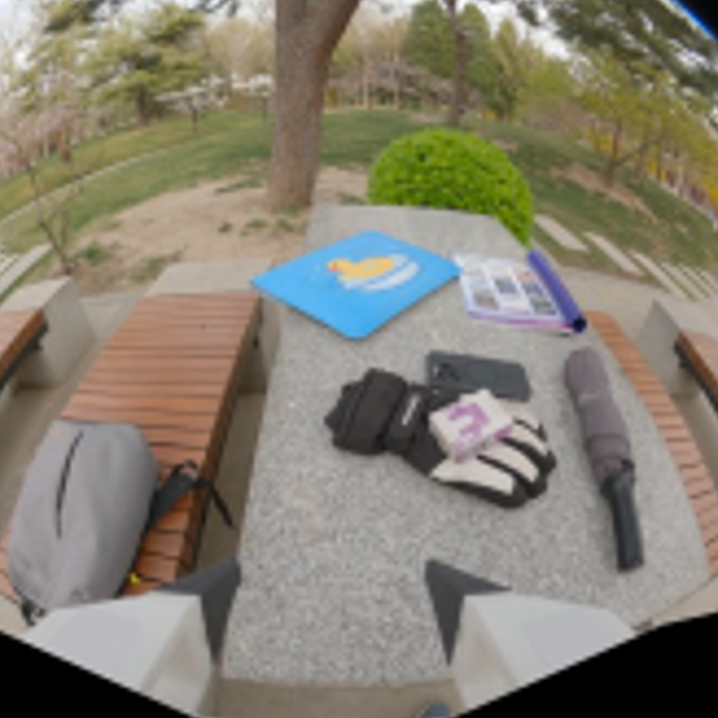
How far into the scene is the magazine at pixel (x=510, y=291), counting from the camera?
1. 52 inches 2. 28 inches
2

Could you tell me how far apart the folded grey umbrella at pixel (x=601, y=448) and the small pale purple-and-white tissue pack at pixel (x=470, y=422) really are?
1. 10 inches 2. 3 inches 3. 7 inches 4. 5 inches
3

distance camera the surface at (x=610, y=334)
1. 222 inches 2. 51 inches 3. 107 inches
2

Estimate how far from the lens the dark flat case at pixel (x=475, y=374) is.
1. 7 inches 2. 35 inches 3. 11 inches 4. 20 inches
4

Is distance camera to the blue folder at pixel (x=361, y=278) smaller than 10 inches?
1. Yes 2. No
2

Is the separation between the small pale purple-and-white tissue pack at pixel (x=470, y=422) and the camera under 19 inches?
1. Yes 2. No
1

How much distance separates the camera from the grey backpack at pixel (x=80, y=514)?
1. 20 inches 2. 14 inches
1

The folded grey umbrella at pixel (x=601, y=448) is it farther from camera than the surface at (x=94, y=545)?
1. No 2. Yes
1

